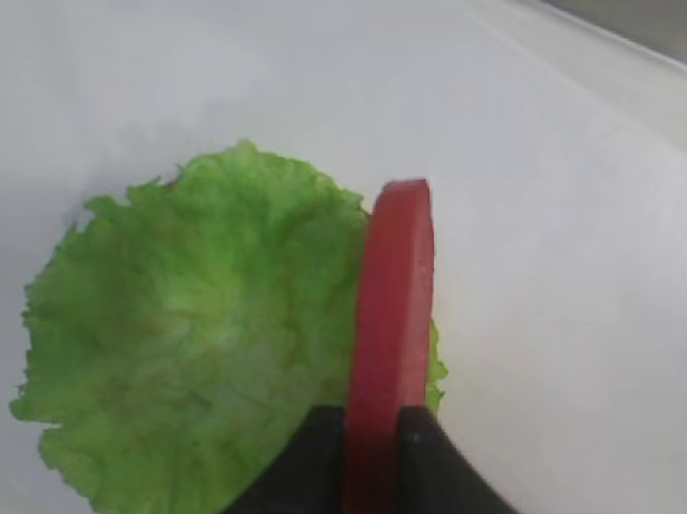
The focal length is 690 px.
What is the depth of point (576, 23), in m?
0.185
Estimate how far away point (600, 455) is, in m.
0.199
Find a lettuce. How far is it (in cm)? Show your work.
Position in the image: (185, 339)
Endpoints: (40, 454), (347, 189)
Span in pixels = √((347 - 40)² + (454 - 189)²) = 406 px
Physical span ≈ 11.6 cm
Depth = focal length × physical span / span in pixels = 690 × 11.6 / 406 = 19.7 cm
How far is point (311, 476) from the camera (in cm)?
9.1
